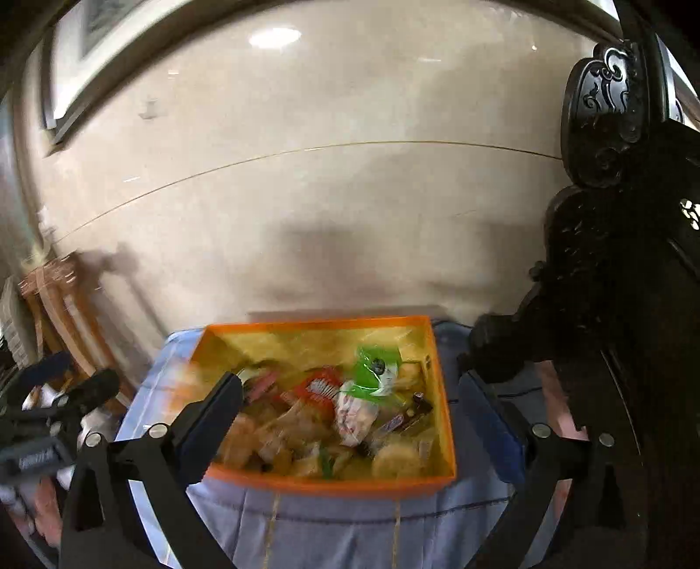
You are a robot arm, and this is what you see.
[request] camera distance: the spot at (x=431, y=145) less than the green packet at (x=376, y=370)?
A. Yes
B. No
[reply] A
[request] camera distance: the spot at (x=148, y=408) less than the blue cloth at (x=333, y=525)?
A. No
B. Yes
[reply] A
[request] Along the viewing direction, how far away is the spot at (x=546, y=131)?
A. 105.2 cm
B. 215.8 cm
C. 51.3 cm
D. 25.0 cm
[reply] D
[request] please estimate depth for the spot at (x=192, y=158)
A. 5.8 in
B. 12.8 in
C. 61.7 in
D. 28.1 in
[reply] B
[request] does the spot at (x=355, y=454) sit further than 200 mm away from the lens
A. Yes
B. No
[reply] A
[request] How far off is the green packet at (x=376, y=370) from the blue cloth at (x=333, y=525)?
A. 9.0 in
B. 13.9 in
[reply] A
